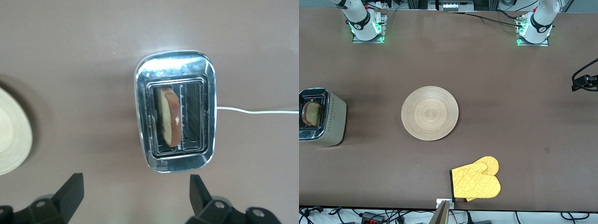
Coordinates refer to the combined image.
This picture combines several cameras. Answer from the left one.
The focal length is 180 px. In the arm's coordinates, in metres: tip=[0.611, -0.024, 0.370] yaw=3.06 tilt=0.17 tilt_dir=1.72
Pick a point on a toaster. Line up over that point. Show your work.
Toaster: at (175, 61)
Spot straight below the gripper: (140, 115)
Gap right in the picture ≈ 0.065 m
Gap up in the picture ≈ 0.101 m
Picture right, in the arm's axes = (cos(yaw), sin(yaw)) = (cos(3.06), sin(3.06)) = (-0.997, 0.082)
Picture up, in the arm's axes = (-sin(yaw), cos(yaw)) = (-0.082, -0.997)
Move = gap right × picture right + gap up × picture up = 0.065 × (-0.997, 0.082) + 0.101 × (-0.082, -0.997) = (-0.073, -0.095) m
Target = tip + move = (0.611, -0.024) + (-0.073, -0.095) = (0.538, -0.119) m
Distance to move = √((-0.073)² + (-0.095)²) = 0.120 m
Lined up already (within 0.02 m)? 0.120 ≥ 0.02, so no
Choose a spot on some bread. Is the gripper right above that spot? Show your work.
Bread: at (170, 122)
Spot straight below the gripper: (140, 115)
Gap right in the picture ≈ 0.052 m
Gap up in the picture ≈ 0.002 m
Picture right, in the arm's axes = (cos(yaw), sin(yaw)) = (cos(3.06), sin(3.06)) = (-0.997, 0.082)
Picture up, in the arm's axes = (-sin(yaw), cos(yaw)) = (-0.082, -0.997)
Move = gap right × picture right + gap up × picture up = 0.052 × (-0.997, 0.082) + 0.002 × (-0.082, -0.997) = (-0.052, 0.002) m
Target = tip + move = (0.611, -0.024) + (-0.052, 0.002) = (0.559, -0.022) m
Distance to move = √((-0.052)² + 0.002²) = 0.052 m
Lined up (within 0.02 m)? 0.052 ≥ 0.02, so no
